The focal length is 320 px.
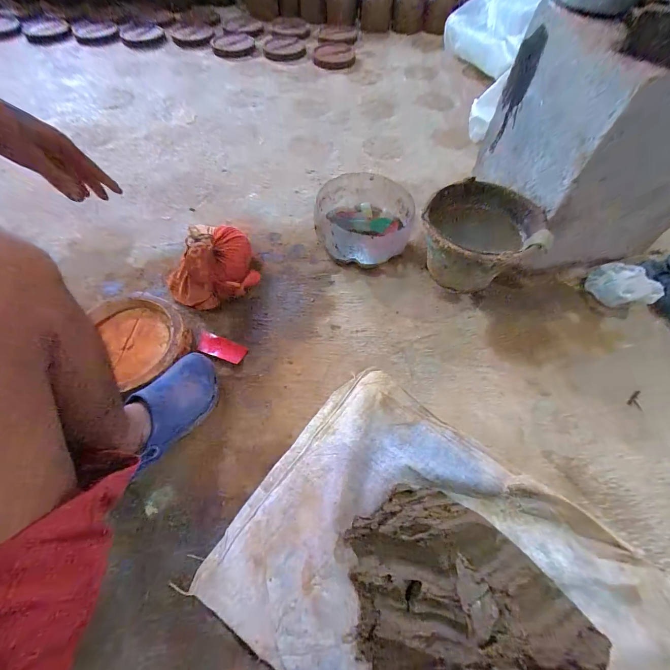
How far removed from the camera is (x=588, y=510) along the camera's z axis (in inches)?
20.87

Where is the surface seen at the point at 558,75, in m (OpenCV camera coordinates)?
(0.427, -0.494, 0.604)

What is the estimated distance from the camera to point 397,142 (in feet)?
3.696

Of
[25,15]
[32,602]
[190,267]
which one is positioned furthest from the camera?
[25,15]

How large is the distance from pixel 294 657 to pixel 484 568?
28.8 centimetres

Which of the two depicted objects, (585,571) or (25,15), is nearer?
(585,571)

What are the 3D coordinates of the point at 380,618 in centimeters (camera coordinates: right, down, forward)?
(6.5, 40.3, 45.0)

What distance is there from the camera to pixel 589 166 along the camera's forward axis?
595mm

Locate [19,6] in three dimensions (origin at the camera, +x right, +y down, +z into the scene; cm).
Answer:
(-156.3, -162.5, 156.6)

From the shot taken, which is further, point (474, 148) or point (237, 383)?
point (474, 148)

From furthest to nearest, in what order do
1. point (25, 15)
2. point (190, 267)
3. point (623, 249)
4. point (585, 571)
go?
point (25, 15), point (623, 249), point (190, 267), point (585, 571)

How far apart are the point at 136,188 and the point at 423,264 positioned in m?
0.896

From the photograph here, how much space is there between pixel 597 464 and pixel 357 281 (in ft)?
1.955

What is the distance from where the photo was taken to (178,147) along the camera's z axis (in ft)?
3.474

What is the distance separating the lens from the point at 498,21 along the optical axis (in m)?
1.148

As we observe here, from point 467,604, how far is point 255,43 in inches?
77.56

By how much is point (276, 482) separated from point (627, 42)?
910 mm

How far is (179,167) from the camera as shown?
1049 mm

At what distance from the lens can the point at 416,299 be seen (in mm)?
766

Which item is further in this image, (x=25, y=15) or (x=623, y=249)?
(x=25, y=15)

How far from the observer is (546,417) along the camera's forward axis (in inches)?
24.35

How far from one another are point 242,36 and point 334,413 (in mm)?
1741

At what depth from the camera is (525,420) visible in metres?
0.618
